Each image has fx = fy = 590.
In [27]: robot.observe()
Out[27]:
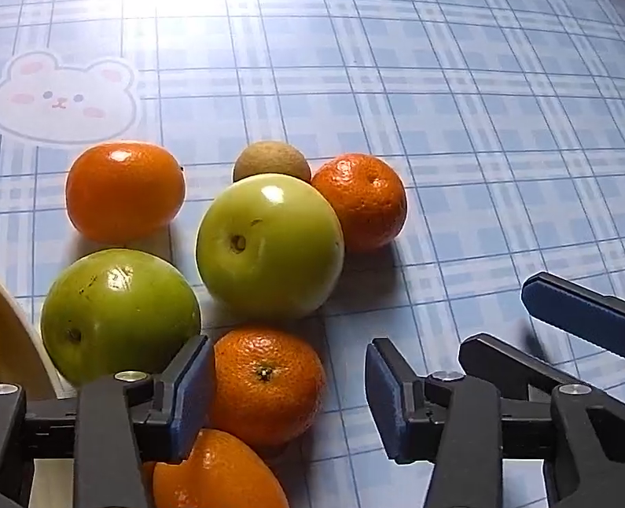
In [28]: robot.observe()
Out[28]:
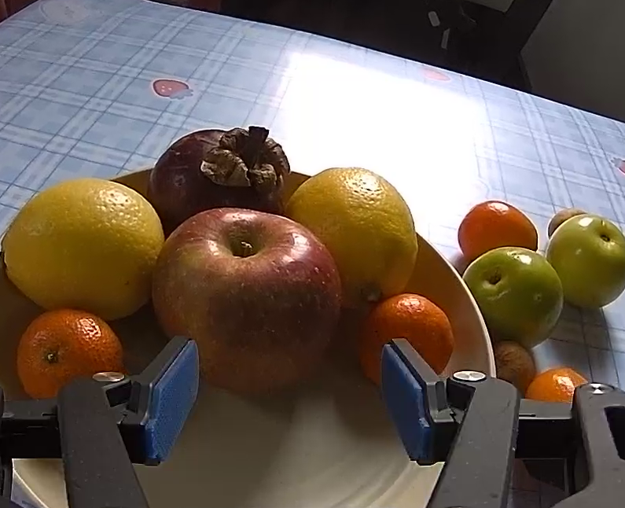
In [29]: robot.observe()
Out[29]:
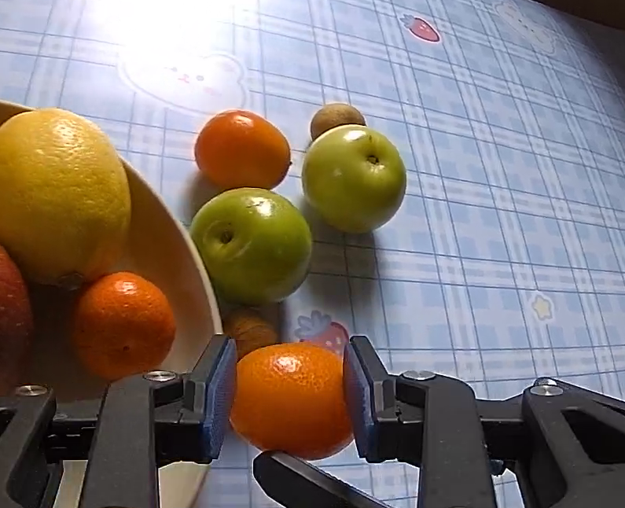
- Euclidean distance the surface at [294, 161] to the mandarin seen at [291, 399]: 5.9 inches.
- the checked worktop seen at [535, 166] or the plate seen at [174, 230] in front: The plate.
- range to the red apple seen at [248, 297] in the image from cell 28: 6.8 inches.
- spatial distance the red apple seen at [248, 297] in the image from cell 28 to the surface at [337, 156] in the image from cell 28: 7.2 inches.
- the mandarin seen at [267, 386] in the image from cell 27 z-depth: 6.2 inches.
